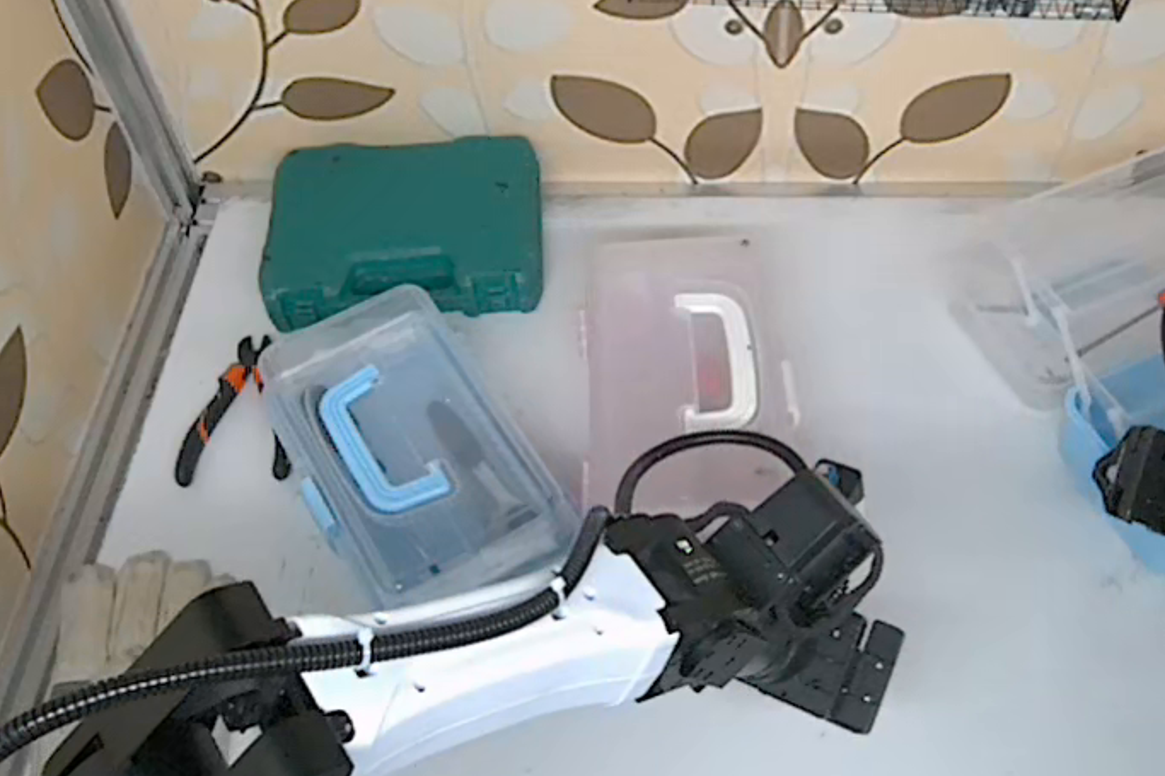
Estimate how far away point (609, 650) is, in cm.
55.8
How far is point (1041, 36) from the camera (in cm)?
112.0
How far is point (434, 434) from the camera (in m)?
0.971
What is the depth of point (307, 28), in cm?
112.9
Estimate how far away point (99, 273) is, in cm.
107.4
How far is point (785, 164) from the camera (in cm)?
124.3
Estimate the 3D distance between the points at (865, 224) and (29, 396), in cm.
75.3
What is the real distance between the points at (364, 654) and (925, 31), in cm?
82.2
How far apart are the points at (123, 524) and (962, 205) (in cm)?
79.1
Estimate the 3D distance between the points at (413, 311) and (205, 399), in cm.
22.5
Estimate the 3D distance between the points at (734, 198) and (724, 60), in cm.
15.6
